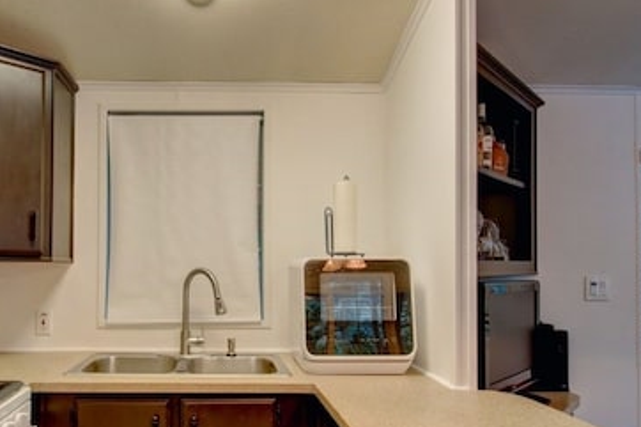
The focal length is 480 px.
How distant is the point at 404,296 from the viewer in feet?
5.84

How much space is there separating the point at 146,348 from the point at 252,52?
4.51 ft

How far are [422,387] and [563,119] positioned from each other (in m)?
1.54

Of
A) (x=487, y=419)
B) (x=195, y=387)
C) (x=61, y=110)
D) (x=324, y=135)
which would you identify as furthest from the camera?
(x=324, y=135)

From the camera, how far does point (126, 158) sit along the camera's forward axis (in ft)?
6.87

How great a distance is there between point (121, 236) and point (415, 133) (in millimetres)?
1311

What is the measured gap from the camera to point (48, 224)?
171 cm

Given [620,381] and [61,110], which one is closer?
[61,110]

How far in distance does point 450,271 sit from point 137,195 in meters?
1.35

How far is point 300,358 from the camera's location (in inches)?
70.5

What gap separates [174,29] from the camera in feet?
6.14

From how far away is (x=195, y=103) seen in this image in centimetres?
218

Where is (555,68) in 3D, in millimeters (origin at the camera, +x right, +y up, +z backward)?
(965, 610, -2370)

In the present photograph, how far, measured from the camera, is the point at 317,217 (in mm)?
2246

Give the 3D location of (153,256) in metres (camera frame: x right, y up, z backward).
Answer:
(-0.77, -0.19, -2.08)

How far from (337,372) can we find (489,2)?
4.70 feet

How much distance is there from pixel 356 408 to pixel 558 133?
69.3 inches

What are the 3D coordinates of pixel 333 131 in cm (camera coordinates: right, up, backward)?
(4, 37, -232)

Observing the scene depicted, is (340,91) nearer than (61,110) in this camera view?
No

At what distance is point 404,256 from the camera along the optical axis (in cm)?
203

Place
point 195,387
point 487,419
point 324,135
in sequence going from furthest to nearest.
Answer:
point 324,135
point 195,387
point 487,419

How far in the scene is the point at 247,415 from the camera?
1.56 metres

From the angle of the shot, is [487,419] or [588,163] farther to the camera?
[588,163]
